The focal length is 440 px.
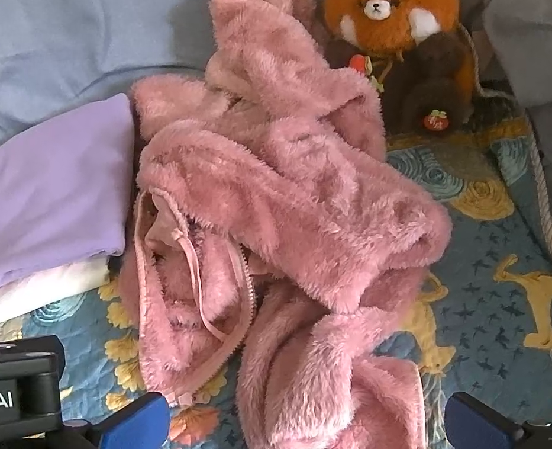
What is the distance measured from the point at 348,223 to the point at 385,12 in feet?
0.996

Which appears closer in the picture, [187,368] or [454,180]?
[187,368]

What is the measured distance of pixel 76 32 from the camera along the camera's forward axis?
579 millimetres

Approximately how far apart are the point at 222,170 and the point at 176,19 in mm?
325

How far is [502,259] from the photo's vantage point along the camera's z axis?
50.5 centimetres

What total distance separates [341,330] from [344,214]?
0.122 m

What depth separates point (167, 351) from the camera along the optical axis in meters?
0.441

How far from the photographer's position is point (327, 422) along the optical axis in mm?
357

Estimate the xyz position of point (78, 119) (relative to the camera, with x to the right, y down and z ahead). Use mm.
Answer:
(-293, -164, 584)

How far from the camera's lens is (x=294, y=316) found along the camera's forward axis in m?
0.441

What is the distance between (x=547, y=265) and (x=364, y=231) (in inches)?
11.20

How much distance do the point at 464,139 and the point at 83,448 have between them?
2.181 feet

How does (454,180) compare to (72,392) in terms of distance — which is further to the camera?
(454,180)

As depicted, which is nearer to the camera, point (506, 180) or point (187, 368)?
point (187, 368)

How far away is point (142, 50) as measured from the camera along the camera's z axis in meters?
0.629

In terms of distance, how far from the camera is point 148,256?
49.0 centimetres

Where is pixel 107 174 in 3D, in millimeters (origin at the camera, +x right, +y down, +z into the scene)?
(-225, -72, 544)

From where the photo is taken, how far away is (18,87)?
0.594 m

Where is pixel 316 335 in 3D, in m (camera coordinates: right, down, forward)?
(0.039, 0.106, 0.400)

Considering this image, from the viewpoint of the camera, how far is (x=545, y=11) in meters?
0.484

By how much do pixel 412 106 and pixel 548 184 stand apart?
8.93 inches
